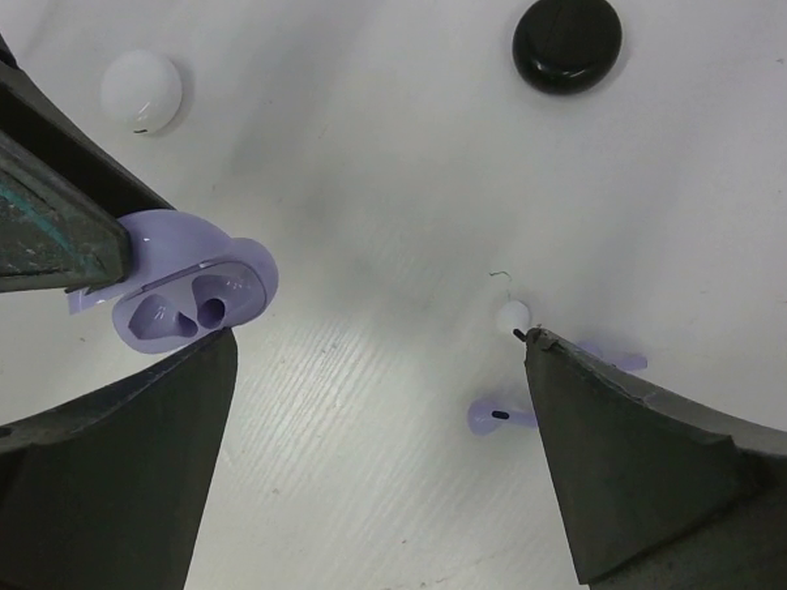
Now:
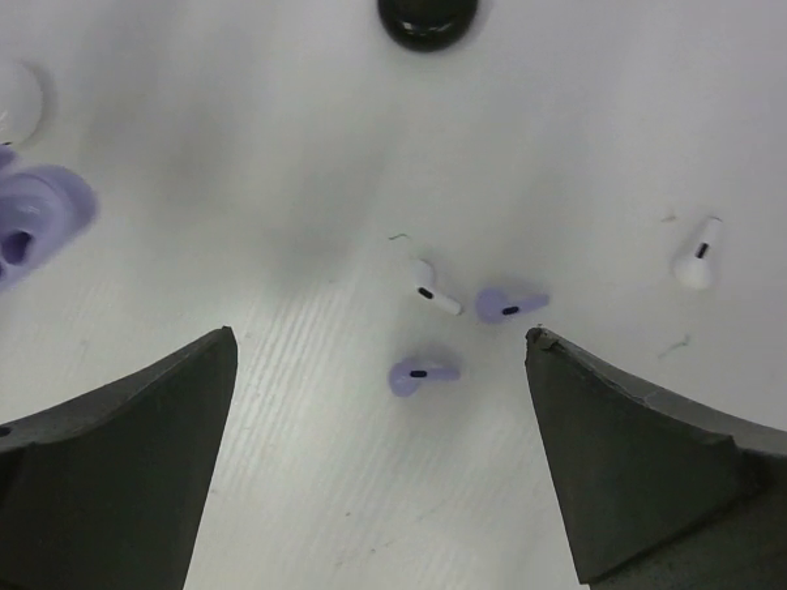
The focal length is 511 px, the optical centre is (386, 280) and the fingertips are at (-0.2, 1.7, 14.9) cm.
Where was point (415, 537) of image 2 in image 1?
[470, 579]
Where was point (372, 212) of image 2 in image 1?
[476, 245]
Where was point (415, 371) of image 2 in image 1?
[497, 411]
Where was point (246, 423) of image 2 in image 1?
[318, 431]
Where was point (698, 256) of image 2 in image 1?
out of view
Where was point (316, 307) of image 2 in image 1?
[405, 332]
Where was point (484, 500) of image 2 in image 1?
[549, 557]
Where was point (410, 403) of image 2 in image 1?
[486, 443]
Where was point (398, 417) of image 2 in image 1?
[471, 454]
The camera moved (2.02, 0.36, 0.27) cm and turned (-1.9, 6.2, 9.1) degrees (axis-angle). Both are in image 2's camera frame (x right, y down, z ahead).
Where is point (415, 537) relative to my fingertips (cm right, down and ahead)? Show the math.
Match in image 1: (470, 579)
Lens distortion: small
With the camera's turn undone = (470, 579) rotated by (1.9, -6.2, -9.1) degrees = (456, 540)
Parallax in x = 456 - 415 = 41 px
Pixels from centre = 456 - 386 = 70 px
Depth = (focal length * move right - pixels from centre * move ahead) / parallax = (511 * 2.02 - 70 * 0.27) / 41 = (1032.22 - 18.9) / 41 = 1013.32 / 41 = 24.7 cm
Right of the camera = (x - centre x) * depth / focal length = (415 - 386) * 24.7 / 511 = 1.4 cm
Down from the camera = (y - centre y) * depth / focal length = (537 - 280) * 24.7 / 511 = 12.4 cm
Offset = (right, down, depth) - fingertips = (1.4, 12.4, 24.7) - (-0.2, 1.7, 14.9) = (1.6, 10.7, 9.8) cm
If I closed now, would that point be between the fingertips? no
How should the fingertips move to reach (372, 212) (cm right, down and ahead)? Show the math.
Match in image 1: (476, 245)
Lens distortion: small
With the camera's turn undone = (476, 245) rotated by (1.9, -6.2, -9.1) degrees = (412, 219)
Parallax in x = 412 - 372 = 40 px
Pixels from centre = 412 - 386 = 26 px
Depth = (focal length * move right - pixels from centre * move ahead) / parallax = (511 * 2.02 - 26 * 0.27) / 40 = (1032.22 - 7.02) / 40 = 1025.2 / 40 = 25.6 cm
Right of the camera = (x - centre x) * depth / focal length = (372 - 386) * 25.6 / 511 = -0.7 cm
Down from the camera = (y - centre y) * depth / focal length = (212 - 280) * 25.6 / 511 = -3.4 cm
Offset = (right, down, depth) - fingertips = (-0.7, -3.4, 25.6) - (-0.2, 1.7, 14.9) = (-0.5, -5.1, 10.7) cm
If I closed now, would that point be between the fingertips? no
